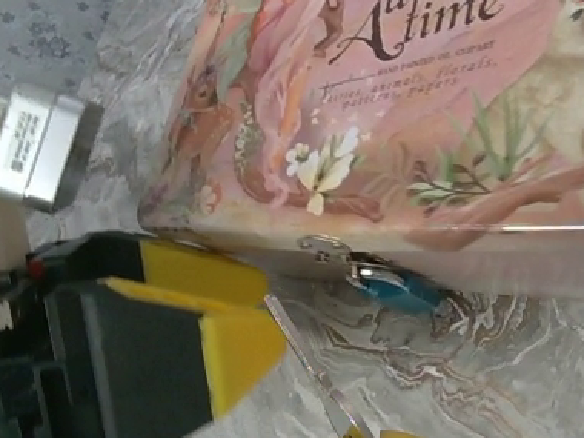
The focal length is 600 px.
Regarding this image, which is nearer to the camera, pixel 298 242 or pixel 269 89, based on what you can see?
pixel 298 242

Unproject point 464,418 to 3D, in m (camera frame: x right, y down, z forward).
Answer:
(0.068, 0.079, 0.229)

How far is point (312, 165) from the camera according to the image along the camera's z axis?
21.4cm

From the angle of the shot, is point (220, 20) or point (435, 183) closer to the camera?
point (435, 183)

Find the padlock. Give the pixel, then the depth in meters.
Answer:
(397, 283), 0.217 meters

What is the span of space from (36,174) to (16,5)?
583 mm

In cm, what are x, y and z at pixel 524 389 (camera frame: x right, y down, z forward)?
(8.7, 6.4, 21.5)

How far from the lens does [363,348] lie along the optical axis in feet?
0.91

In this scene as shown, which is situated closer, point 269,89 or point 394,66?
point 394,66

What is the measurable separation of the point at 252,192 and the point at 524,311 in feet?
0.38

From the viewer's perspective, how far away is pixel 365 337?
280 millimetres

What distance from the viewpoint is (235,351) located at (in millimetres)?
198

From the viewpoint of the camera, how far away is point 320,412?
11.09 inches

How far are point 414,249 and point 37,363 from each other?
0.402ft

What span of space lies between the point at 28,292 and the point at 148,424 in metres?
0.07

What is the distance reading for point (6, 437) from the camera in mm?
198

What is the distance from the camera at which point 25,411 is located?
19.8 centimetres

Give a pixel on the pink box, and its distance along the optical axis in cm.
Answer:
(509, 74), 16.5 cm

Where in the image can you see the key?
(312, 363)

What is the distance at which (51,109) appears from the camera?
0.703 feet
